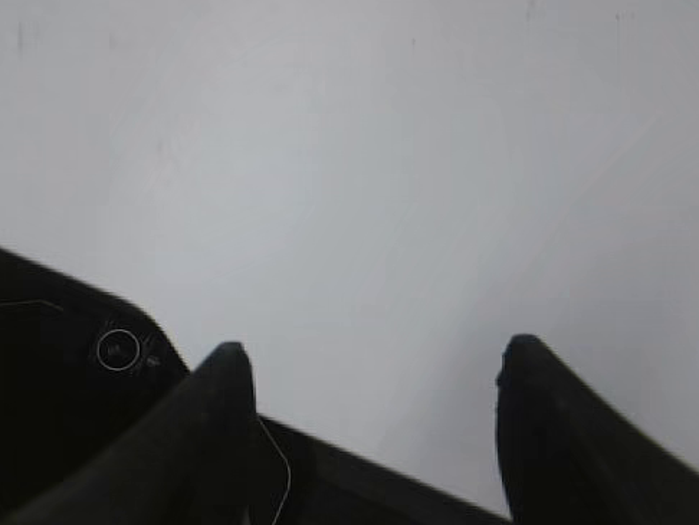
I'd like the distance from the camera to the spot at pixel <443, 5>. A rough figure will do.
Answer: roughly 13 inches
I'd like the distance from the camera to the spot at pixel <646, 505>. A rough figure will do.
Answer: roughly 3 inches
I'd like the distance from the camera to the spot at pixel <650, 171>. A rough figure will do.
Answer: roughly 13 inches
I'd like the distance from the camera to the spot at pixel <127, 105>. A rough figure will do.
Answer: roughly 13 inches
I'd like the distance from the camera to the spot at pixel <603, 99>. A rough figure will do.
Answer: roughly 13 inches
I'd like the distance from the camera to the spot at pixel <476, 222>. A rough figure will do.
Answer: roughly 13 inches
